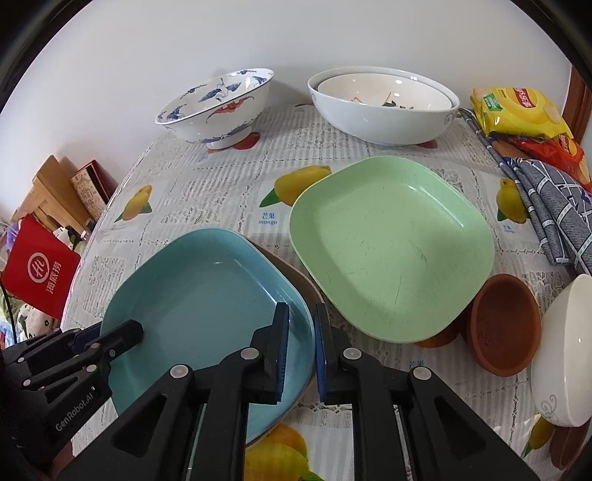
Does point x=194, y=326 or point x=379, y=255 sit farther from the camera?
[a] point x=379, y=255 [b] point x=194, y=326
a

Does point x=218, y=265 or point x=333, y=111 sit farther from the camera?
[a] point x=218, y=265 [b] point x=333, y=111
b

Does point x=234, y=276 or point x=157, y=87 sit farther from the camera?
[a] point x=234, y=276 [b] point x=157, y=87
b

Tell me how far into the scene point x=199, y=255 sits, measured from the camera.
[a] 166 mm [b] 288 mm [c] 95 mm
a

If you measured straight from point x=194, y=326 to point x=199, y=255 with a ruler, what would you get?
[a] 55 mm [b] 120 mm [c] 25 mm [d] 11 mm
a

